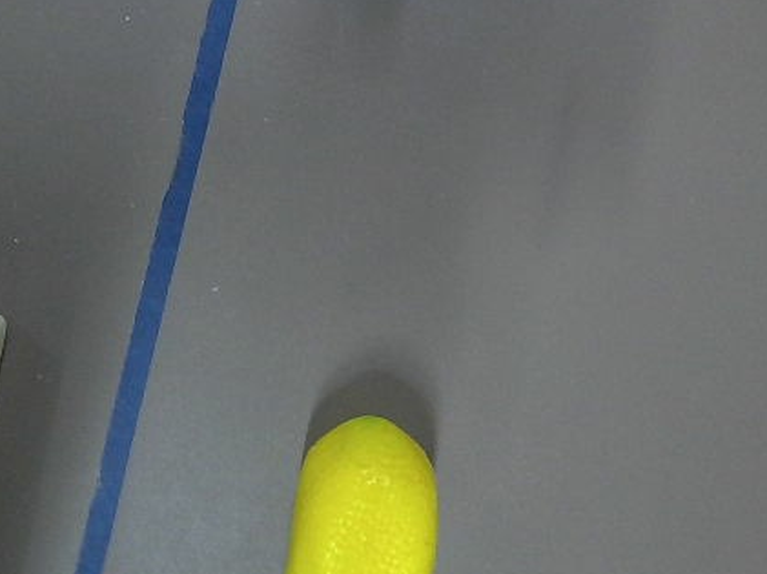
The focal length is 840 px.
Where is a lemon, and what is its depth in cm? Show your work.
Location: (359, 567)
Opposite edges: (293, 516), (436, 536)
Size in pixels = √((436 − 293)² + (536 − 516)²) = 144 px
Actual size ≈ 5.1 cm
Depth = focal length × actual size ÷ size in pixels = 840 × 5.1 ÷ 144 = 29.8 cm
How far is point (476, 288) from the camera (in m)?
0.333
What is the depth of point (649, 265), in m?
0.339
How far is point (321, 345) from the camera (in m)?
0.328
